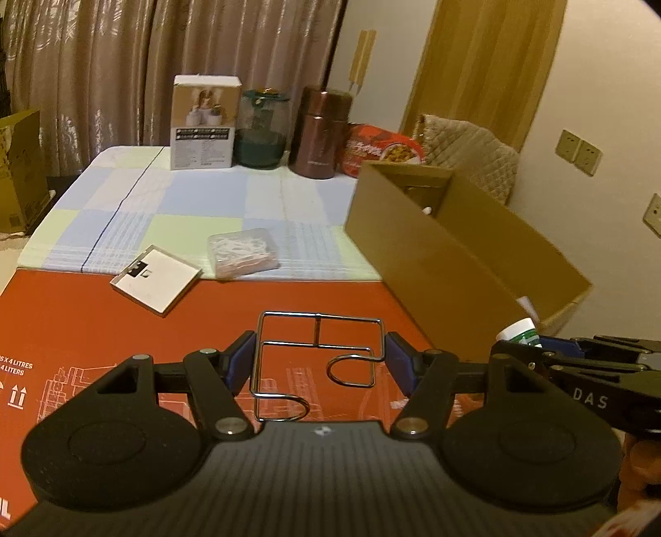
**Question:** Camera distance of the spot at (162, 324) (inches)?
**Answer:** 11.7 inches

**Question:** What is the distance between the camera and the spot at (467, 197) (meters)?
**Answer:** 0.512 meters

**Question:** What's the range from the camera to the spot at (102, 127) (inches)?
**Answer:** 46.3 inches

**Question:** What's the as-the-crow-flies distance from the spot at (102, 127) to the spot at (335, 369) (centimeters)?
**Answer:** 165.4 centimeters

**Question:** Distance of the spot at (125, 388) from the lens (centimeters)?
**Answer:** 7.5 centimeters

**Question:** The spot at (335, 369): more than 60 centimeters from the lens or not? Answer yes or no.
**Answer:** no

